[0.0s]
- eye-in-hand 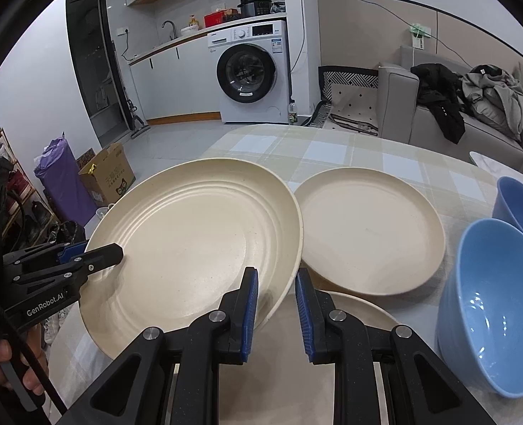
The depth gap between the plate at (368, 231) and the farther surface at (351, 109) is five feet.
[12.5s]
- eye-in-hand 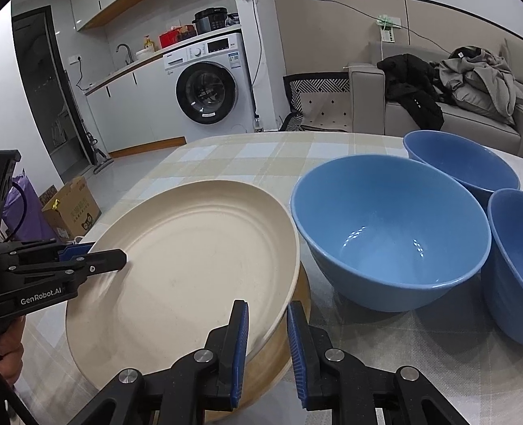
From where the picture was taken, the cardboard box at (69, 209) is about four feet away.
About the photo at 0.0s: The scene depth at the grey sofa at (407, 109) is three feet.
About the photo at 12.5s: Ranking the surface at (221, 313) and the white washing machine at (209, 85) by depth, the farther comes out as the white washing machine at (209, 85).
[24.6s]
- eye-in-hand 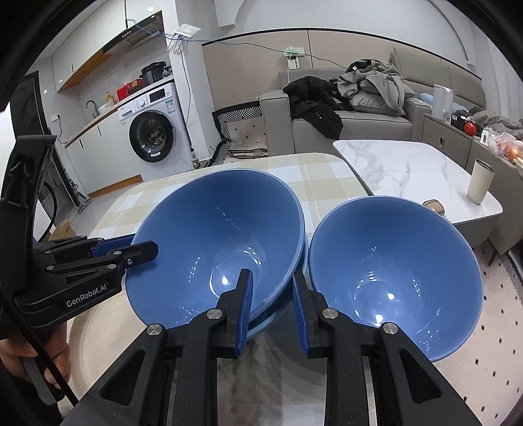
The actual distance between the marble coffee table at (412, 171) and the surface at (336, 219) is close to two feet.
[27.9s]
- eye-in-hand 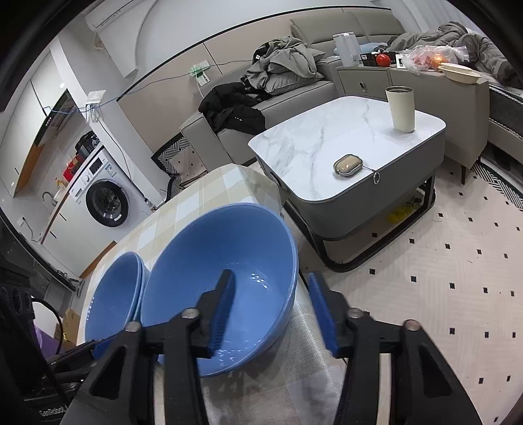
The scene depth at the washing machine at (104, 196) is five feet.
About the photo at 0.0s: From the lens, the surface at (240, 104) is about five feet away.
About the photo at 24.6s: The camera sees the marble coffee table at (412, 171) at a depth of two feet.
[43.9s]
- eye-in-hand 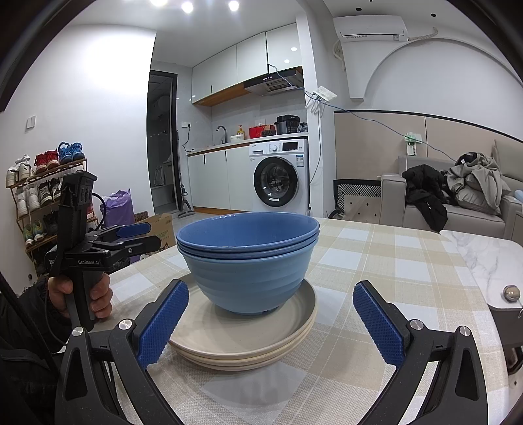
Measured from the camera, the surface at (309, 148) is five feet away.
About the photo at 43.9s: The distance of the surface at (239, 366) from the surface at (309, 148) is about six feet.
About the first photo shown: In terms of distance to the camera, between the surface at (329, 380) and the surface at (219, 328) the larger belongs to the surface at (329, 380).
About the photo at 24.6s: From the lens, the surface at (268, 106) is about four feet away.
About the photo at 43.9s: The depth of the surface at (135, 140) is four feet.
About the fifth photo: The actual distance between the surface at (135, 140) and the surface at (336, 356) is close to six feet.
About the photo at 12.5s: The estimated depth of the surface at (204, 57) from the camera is five feet.
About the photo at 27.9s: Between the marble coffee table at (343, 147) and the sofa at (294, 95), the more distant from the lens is the sofa.
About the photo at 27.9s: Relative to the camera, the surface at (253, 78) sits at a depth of four feet.
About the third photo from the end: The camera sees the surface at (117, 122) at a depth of four feet.
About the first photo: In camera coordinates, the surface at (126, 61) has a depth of five feet.
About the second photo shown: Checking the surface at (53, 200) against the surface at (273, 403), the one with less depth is the surface at (273, 403).
